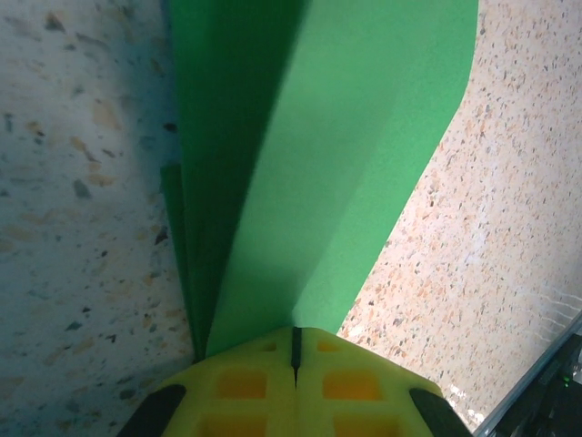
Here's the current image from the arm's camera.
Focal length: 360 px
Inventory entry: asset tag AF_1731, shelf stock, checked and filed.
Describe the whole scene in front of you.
A folded piece of green paper, looking like a paper plane, lies on a pale speckled surface, with its lower end at my yellow gripper fingers. The left side of the view is in bluish shadow, while the right side is brightly lit. Part of a dark object with a small green light shows in the bottom right corner.
Is the speckled counter at pixel <509, 209> in front of the folded green plane at pixel <346, 164>, as seen from the camera?
No
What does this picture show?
It shows a folded green paper object, like a paper plane, at the tips of my yellow gripper fingers above a speckled surface.
Give the depth of point <301, 392> relative to the camera. Measure in millimeters. Use a full sentence.
Relative to the camera, point <301, 392> sits at a depth of 60 mm.
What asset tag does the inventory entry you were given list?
The asset tag listed is AF_1731.
